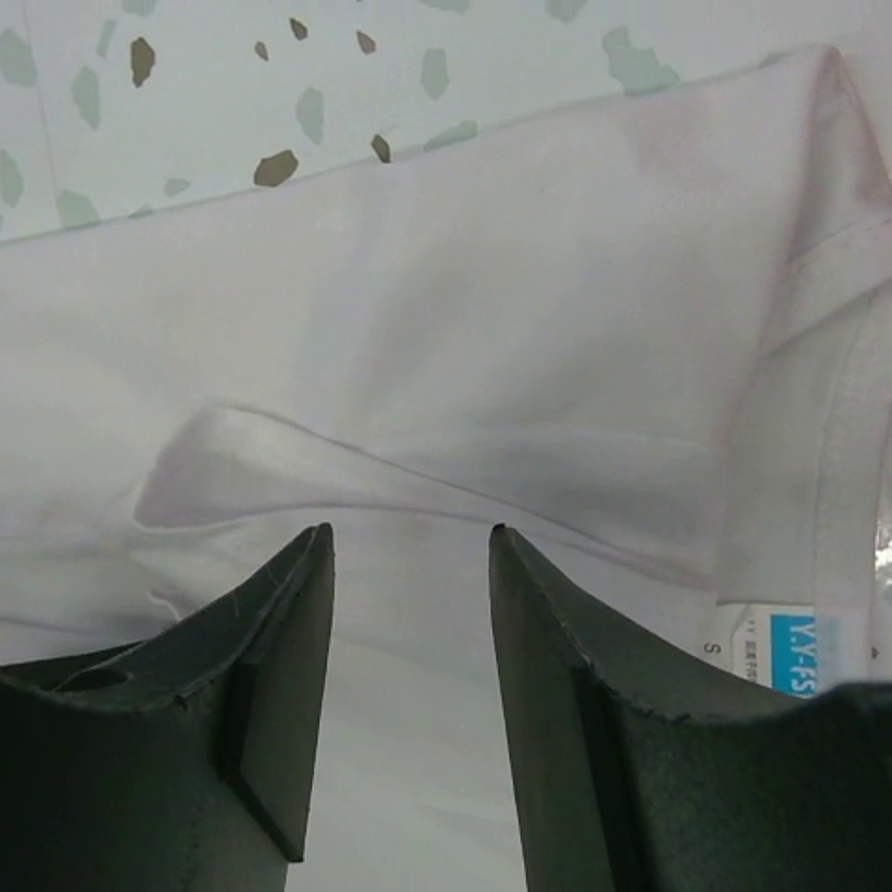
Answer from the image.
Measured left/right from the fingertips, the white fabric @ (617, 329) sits 1.9 inches right.
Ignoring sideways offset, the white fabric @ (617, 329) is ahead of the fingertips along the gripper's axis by 2.0 inches.
